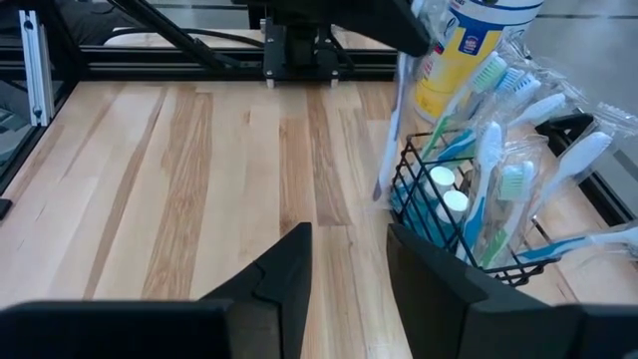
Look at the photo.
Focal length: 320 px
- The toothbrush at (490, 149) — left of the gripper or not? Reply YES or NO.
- NO
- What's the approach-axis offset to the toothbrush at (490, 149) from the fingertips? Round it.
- 11 centimeters
